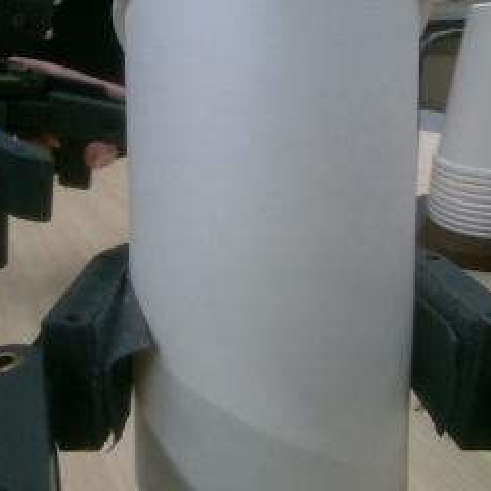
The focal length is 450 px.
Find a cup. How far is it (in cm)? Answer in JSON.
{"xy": [273, 205], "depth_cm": 6.1}
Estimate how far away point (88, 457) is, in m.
0.183
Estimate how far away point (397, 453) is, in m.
0.075
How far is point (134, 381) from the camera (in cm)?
7.8
